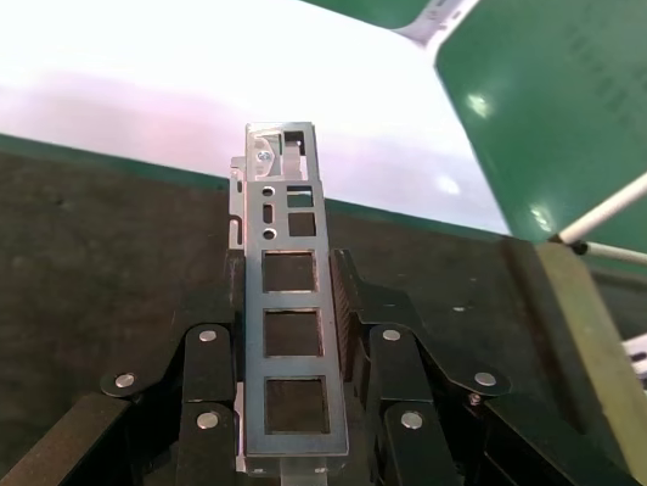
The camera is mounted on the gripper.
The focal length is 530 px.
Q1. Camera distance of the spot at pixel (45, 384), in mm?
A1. 164 millimetres

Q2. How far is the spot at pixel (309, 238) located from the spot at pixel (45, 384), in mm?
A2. 100 millimetres

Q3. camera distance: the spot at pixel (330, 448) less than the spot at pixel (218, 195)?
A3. yes

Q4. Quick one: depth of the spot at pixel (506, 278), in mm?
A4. 323 millimetres

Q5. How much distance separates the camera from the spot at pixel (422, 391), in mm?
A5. 104 millimetres

